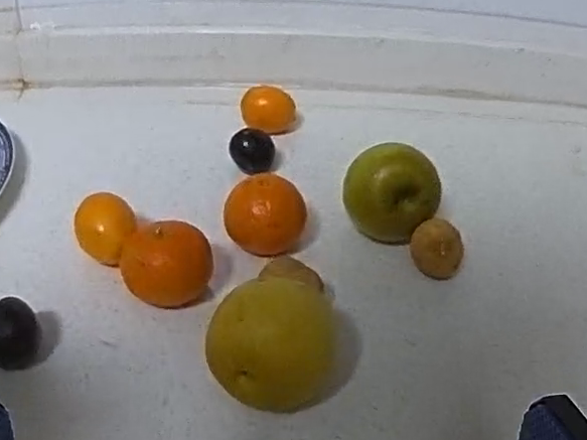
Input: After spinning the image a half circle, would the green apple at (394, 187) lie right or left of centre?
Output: left
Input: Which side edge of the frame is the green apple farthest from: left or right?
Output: left
